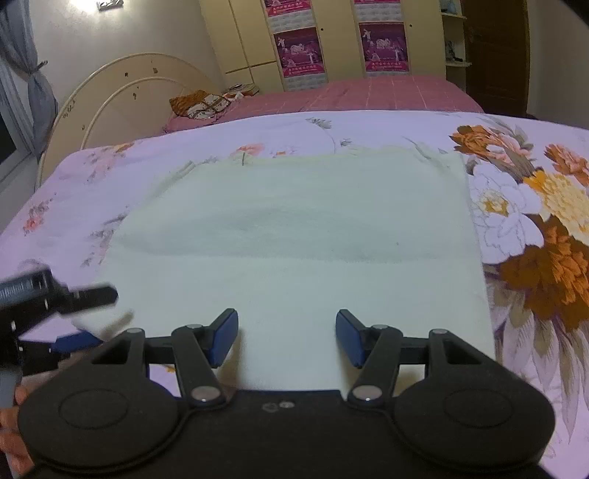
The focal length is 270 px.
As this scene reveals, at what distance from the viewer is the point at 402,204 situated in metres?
0.232

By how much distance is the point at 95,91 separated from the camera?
1067 mm

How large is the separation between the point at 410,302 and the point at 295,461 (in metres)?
0.155

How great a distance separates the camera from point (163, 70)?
4.997 feet

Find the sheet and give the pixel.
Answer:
[533, 220]

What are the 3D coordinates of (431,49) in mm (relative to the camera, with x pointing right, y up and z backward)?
(1214, 1712, -1634)

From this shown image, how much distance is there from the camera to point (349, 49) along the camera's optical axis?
1857 mm

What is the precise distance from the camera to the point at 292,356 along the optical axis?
0.167 m

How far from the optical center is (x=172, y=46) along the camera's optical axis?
157.3 centimetres

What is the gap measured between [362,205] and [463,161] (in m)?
0.149

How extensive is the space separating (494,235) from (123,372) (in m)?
0.262

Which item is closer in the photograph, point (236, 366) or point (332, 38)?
point (236, 366)

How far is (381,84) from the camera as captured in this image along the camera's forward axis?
1.425 meters

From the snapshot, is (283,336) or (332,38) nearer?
(283,336)

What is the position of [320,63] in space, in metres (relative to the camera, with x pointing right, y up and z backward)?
(0.281, 1.659, -2.023)

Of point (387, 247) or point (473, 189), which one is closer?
point (387, 247)

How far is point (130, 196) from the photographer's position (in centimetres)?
40.8

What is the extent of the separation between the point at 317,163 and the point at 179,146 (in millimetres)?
334
